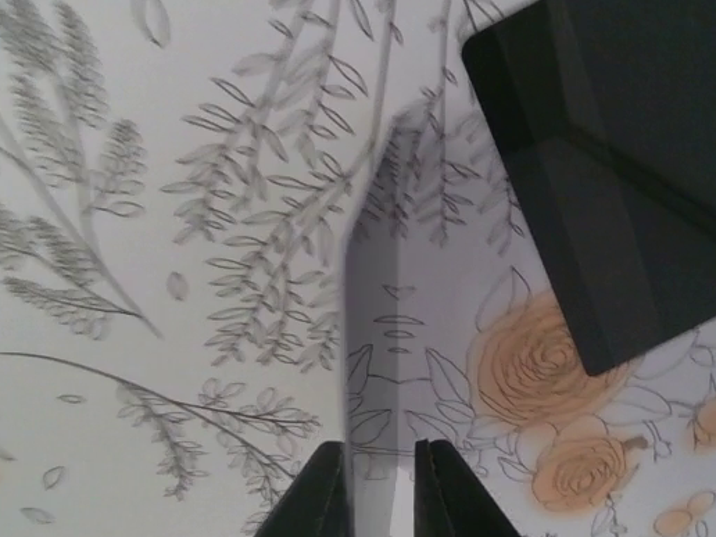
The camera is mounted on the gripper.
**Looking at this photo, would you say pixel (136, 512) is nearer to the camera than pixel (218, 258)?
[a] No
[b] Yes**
a

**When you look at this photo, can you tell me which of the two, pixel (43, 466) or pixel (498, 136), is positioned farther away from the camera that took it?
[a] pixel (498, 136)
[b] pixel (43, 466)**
b

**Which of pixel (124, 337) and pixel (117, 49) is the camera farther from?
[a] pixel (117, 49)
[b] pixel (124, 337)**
b

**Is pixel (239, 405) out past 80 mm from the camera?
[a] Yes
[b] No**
a

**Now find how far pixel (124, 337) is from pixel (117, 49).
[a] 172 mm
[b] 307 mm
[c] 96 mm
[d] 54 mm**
d

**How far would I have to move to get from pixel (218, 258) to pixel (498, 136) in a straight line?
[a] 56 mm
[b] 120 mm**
a

